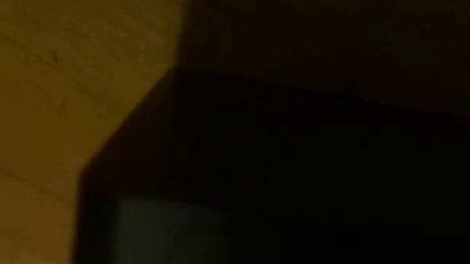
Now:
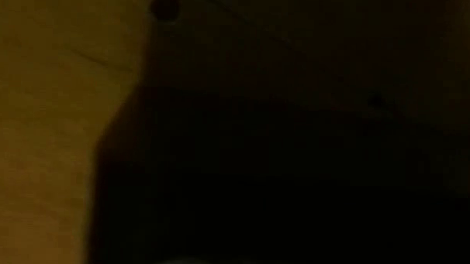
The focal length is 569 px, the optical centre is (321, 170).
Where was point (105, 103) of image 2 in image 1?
[226, 48]
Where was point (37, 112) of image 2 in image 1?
[165, 51]
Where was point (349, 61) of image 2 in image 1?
[454, 27]
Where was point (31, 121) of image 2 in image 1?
[159, 59]
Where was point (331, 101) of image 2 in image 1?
[433, 64]
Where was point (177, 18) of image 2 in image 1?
out of view
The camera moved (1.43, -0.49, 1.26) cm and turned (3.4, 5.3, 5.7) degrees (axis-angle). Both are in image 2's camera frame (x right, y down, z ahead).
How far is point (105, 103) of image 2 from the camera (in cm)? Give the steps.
Match in image 1: (226, 48)
Lens distortion: small
Corrected for the turn = (226, 48) rotated by (-3.4, -5.3, -5.7) degrees = (162, 93)
Shift in x = 162 - 105 = 57 px
Pixels from centre = 162 - 321 = -159 px
Depth = (focal length * move right - pixels from centre * move ahead) / shift = (569 * 1.43 - (-159) * 1.26) / 57 = (813.67 - (-200.34)) / 57 = 1014.01 / 57 = 17.8 cm
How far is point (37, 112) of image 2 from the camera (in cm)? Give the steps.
Match in image 1: (165, 51)
Lens distortion: small
Corrected for the turn = (165, 51) rotated by (-3.4, -5.3, -5.7) degrees = (99, 102)
Shift in x = 99 - 37 = 62 px
Pixels from centre = 99 - 321 = -222 px
Depth = (focal length * move right - pixels from centre * move ahead) / shift = (569 * 1.43 - (-222) * 1.26) / 62 = (813.67 - (-279.72)) / 62 = 1093.39 / 62 = 17.6 cm
